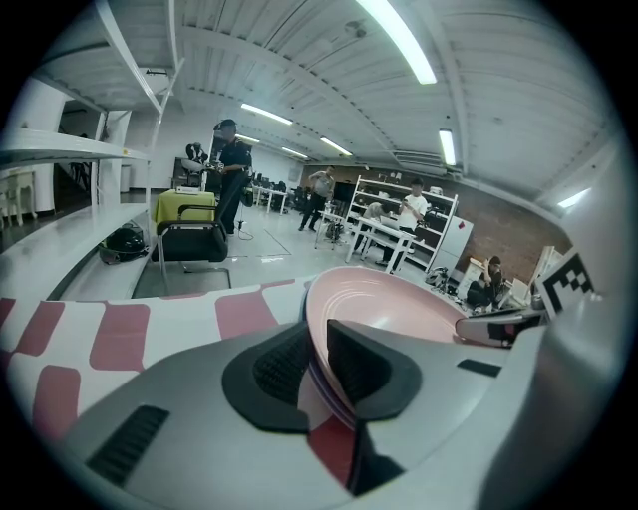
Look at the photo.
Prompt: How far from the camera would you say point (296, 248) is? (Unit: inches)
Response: approximately 99.5 inches

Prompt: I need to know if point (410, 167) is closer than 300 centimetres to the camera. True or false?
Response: false

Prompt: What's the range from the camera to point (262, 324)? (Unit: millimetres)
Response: approximately 155 millimetres

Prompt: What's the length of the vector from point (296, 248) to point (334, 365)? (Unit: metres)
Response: approximately 2.469 metres

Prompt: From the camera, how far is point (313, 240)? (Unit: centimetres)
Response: approximately 317.7 centimetres

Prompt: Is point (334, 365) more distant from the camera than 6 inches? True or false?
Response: false

